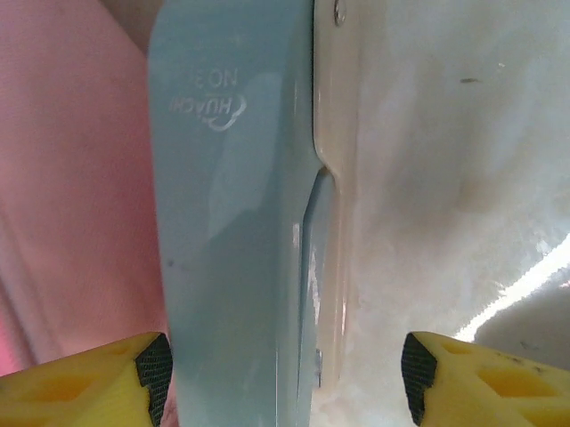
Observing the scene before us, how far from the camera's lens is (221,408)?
3.68 inches

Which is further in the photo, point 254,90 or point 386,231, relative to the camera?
point 386,231

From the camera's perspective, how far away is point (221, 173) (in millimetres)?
75

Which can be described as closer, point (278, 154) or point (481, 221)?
point (278, 154)

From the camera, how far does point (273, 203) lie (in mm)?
75

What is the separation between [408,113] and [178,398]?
0.342 ft

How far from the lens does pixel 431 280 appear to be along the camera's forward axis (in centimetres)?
12.2

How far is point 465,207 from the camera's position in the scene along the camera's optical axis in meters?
0.107

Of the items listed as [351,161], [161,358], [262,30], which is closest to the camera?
[262,30]

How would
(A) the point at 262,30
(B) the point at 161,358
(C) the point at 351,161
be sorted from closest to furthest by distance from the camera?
(A) the point at 262,30, (B) the point at 161,358, (C) the point at 351,161

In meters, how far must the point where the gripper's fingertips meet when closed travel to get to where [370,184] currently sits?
0.058

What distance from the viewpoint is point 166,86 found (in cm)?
7.2

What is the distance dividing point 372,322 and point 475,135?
0.259 ft

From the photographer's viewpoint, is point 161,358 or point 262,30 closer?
point 262,30

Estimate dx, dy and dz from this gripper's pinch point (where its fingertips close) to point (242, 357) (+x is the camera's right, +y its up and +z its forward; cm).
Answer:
(-1.1, 0.1, -0.7)

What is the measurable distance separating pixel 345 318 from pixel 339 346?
0.63 inches

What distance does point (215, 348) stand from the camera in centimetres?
8.8

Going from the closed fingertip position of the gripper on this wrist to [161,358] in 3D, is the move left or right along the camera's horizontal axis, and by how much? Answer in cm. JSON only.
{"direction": "left", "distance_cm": 3.2}

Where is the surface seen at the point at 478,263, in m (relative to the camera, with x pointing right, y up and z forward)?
(0.063, -0.015, 0.113)

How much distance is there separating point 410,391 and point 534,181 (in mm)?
67

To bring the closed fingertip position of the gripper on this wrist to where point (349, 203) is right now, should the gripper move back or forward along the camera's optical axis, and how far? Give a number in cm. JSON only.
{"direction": "forward", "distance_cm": 2.8}

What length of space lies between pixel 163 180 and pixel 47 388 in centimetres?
4.8

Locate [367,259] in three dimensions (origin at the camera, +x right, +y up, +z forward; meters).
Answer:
(0.030, -0.015, 0.128)

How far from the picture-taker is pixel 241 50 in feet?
0.228

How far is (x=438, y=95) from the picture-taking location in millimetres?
97

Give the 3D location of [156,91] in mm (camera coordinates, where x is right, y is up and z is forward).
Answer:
(-27, 26, 73)
